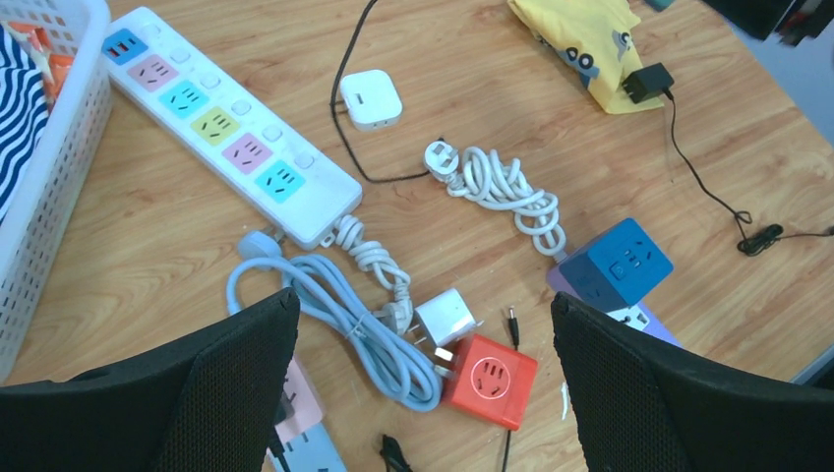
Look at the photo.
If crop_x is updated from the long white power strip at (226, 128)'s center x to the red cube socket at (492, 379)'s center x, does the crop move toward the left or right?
Right
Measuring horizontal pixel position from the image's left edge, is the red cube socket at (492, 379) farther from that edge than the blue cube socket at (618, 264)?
No
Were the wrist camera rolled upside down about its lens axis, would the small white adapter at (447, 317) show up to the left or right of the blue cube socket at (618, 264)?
Right
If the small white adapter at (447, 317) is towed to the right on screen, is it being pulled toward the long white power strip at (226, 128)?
No
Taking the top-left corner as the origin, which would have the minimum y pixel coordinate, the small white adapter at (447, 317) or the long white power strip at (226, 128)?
The long white power strip
